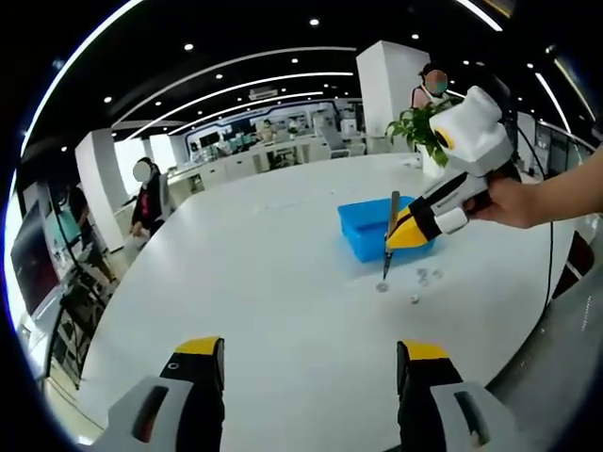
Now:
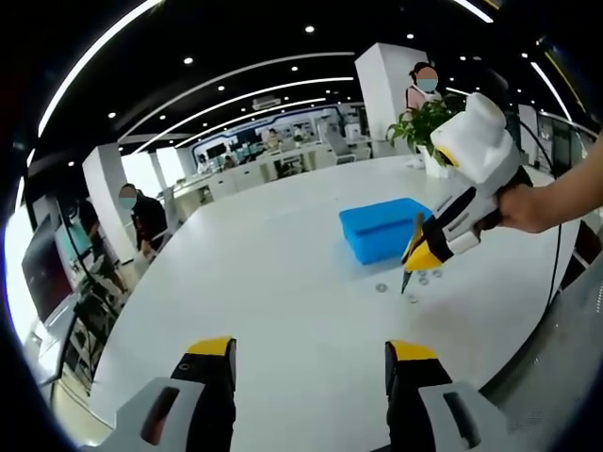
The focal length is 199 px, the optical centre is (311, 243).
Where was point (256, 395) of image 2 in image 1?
[252, 398]
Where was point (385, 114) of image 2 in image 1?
[383, 111]
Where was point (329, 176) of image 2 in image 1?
[324, 169]
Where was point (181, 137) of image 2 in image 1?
[175, 125]
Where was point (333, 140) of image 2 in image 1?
[328, 134]
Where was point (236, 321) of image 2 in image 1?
[229, 318]
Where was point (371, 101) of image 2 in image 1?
[369, 97]
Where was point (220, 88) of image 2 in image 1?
[218, 76]
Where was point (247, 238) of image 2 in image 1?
[239, 230]
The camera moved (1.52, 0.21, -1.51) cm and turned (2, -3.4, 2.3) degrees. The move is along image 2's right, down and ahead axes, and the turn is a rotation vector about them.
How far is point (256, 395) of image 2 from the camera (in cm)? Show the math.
In image 1: (252, 398)
Lens distortion: too large to triangulate
Depth ≈ 17.2 cm
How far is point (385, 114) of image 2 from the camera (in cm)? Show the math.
In image 1: (383, 111)
Lens distortion: too large to triangulate
Depth ≈ 248.0 cm
